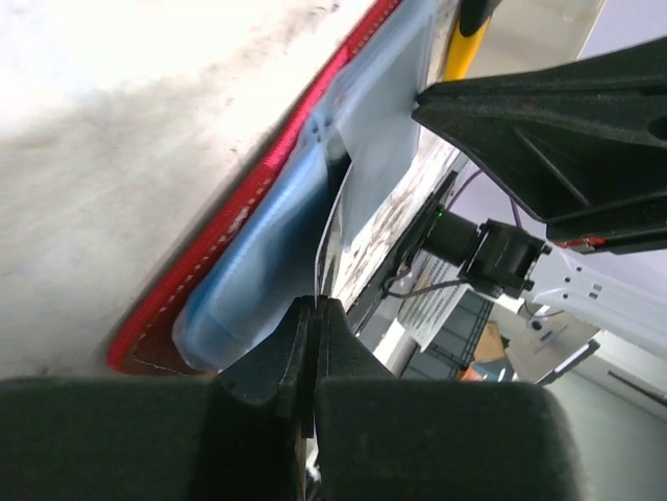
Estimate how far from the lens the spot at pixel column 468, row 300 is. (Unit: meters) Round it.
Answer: 3.04 m.
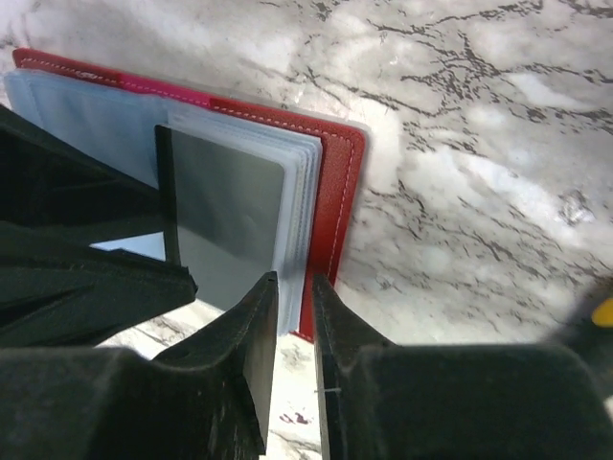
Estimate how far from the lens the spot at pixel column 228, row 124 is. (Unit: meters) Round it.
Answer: 0.14 m.
